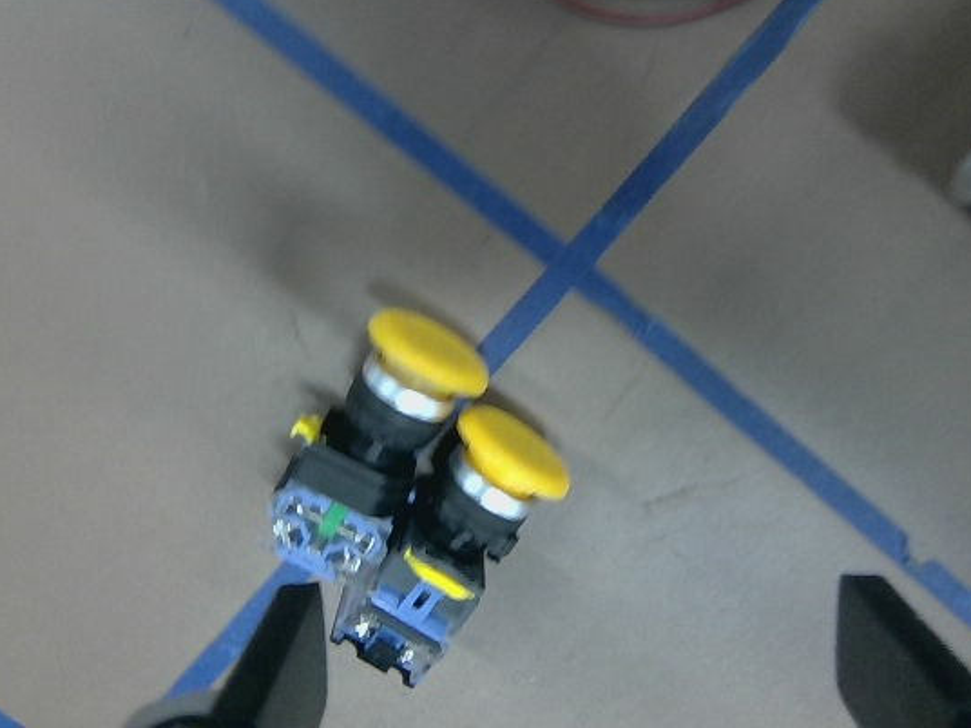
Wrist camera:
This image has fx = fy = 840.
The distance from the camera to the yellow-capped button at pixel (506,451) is 23.7 cm.
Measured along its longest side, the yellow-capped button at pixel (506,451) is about 3.7 cm.
